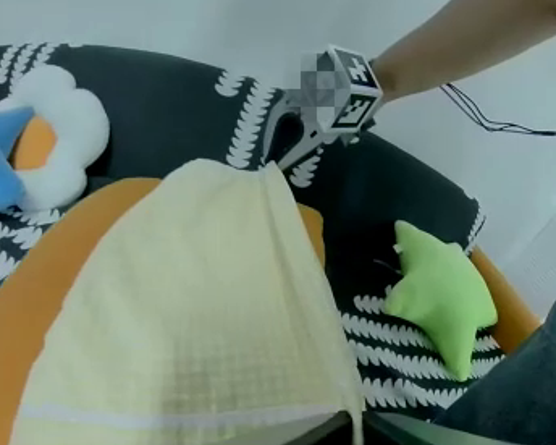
> From where this photo was taken, how far away is point (319, 138)? (in centimeters) Answer in a sentence.
The distance between the lens and point (319, 138) is 34.4 centimeters.
> Depth estimate for point (345, 311), please. (in centimeters) Answer in a sentence.
The camera sees point (345, 311) at a depth of 39.3 centimeters.
> Estimate the distance from the camera to point (324, 125). (in centimeters) Answer in a sentence.
Point (324, 125) appears at a camera distance of 30.1 centimeters.
> distance from camera to point (408, 196)? (in centimeters) Answer in a sentence.
Along the camera's viewing axis, point (408, 196) is 53.9 centimeters out.
> What is the true 3D distance from point (408, 196) to point (421, 398)? (in centimeters) Answer in a sentence.
The distance separating point (408, 196) and point (421, 398) is roughly 44.8 centimeters.
